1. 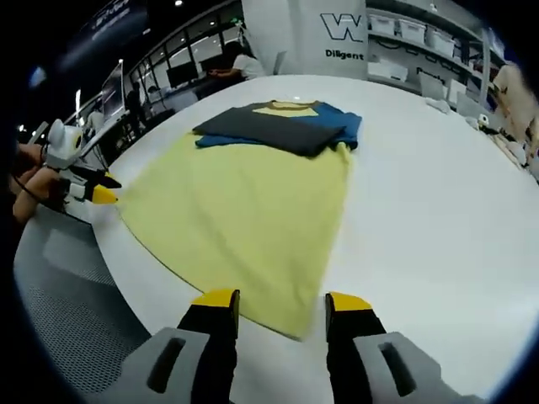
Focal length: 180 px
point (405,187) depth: 177 millimetres
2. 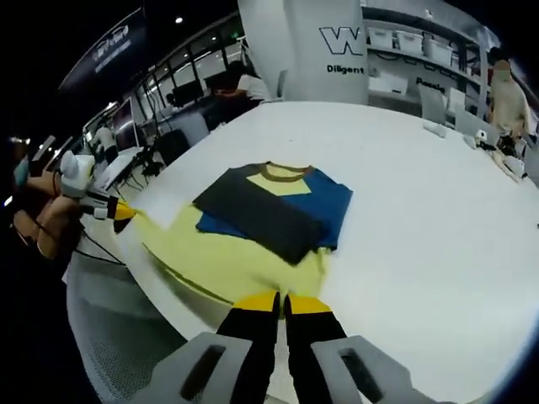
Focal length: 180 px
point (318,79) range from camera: 2033 millimetres
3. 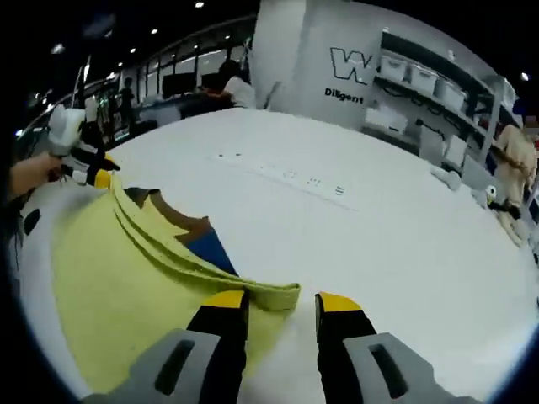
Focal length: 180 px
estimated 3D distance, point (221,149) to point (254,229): 250 millimetres
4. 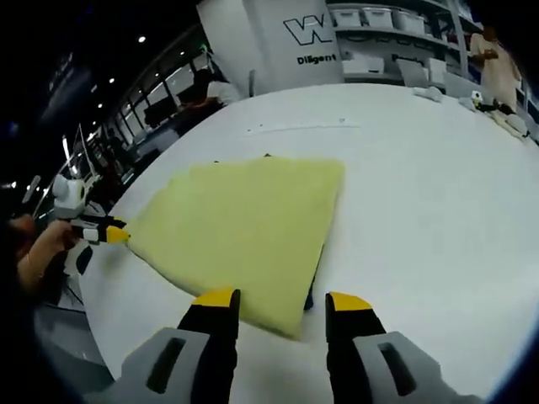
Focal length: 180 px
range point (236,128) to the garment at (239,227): 404 millimetres
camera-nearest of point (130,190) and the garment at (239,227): the garment at (239,227)
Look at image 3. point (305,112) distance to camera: 2191 millimetres
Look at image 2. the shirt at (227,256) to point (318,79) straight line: 2730 millimetres
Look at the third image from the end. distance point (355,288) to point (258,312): 195 millimetres
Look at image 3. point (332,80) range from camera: 1803 millimetres
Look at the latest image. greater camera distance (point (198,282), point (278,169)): point (278,169)
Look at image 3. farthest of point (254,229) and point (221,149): point (221,149)
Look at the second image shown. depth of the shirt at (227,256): 294 millimetres
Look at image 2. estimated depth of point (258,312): 80 millimetres
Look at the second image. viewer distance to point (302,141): 547 millimetres
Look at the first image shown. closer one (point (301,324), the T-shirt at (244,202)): point (301,324)
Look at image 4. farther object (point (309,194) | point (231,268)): point (309,194)
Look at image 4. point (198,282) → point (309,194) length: 152 millimetres
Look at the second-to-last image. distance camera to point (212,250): 151 millimetres
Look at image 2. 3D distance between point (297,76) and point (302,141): 2251 millimetres
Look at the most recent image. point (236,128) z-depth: 483 millimetres
